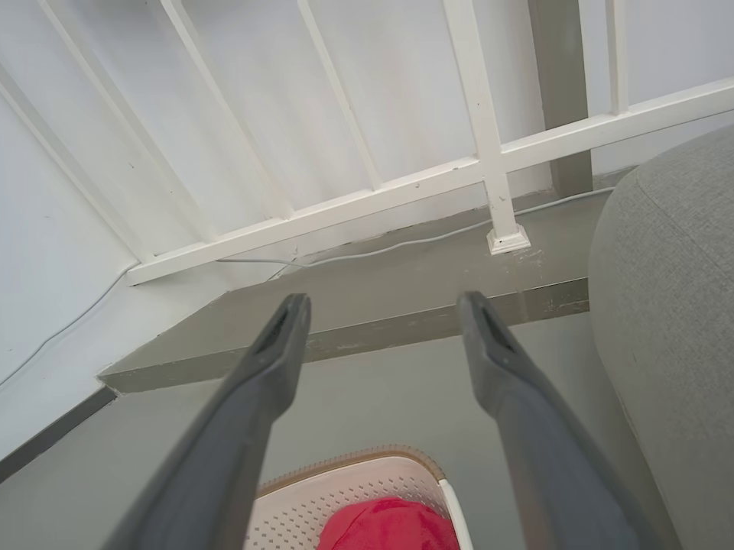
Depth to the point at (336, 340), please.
roughly 72.7 centimeters
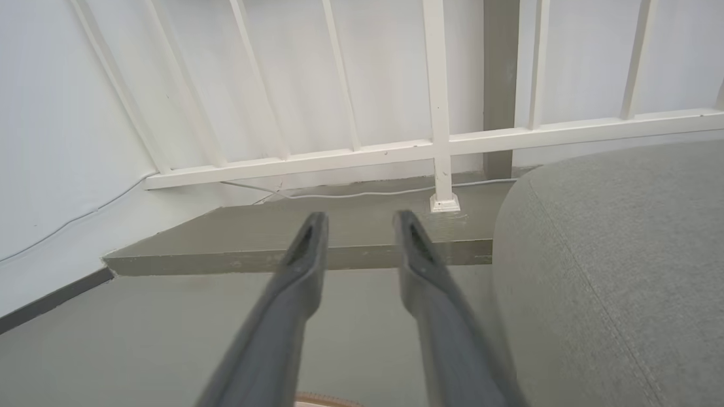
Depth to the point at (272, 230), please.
roughly 89.6 centimeters
